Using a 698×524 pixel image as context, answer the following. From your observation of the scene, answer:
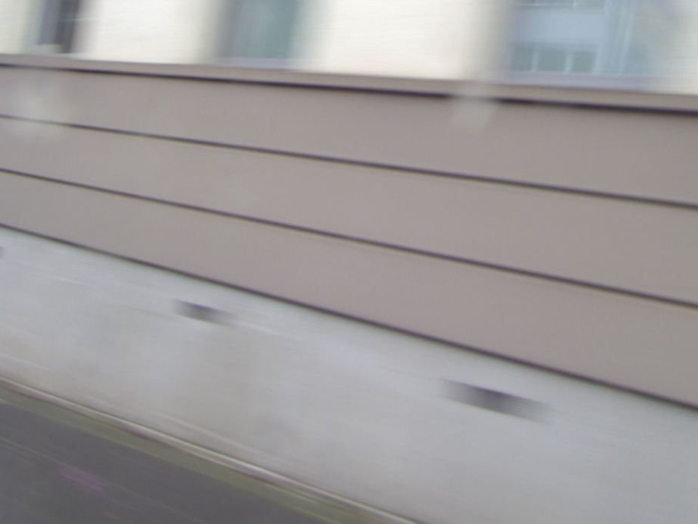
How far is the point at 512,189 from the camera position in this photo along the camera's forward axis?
3.74 meters

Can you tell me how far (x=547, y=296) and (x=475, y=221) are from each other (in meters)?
0.54

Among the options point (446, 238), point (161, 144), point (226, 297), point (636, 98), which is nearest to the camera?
point (636, 98)

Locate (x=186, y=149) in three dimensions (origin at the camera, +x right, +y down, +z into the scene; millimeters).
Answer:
(-1081, -723, 5071)

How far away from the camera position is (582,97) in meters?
3.55

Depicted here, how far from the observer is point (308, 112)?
4.52 m

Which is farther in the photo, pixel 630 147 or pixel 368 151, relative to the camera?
pixel 368 151

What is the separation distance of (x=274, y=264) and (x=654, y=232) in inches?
87.4

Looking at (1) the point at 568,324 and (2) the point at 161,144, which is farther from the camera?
(2) the point at 161,144

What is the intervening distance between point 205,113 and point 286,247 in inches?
45.1

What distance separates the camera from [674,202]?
3.33 meters

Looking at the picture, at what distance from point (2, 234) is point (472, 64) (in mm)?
4163

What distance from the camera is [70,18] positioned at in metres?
6.92

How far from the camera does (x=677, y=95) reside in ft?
10.9

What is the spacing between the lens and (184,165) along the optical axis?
508cm

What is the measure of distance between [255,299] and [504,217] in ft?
5.56

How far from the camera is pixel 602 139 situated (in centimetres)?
353

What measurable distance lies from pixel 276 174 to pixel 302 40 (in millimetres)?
1129

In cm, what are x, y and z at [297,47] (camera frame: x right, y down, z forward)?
(-35, -144, 523)

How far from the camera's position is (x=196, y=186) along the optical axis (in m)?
5.00

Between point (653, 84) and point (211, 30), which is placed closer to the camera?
point (653, 84)

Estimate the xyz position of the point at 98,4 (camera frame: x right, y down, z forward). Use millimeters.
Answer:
(-1903, -1890, 5804)

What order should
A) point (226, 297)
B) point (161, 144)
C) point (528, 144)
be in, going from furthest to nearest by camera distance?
point (161, 144) → point (226, 297) → point (528, 144)
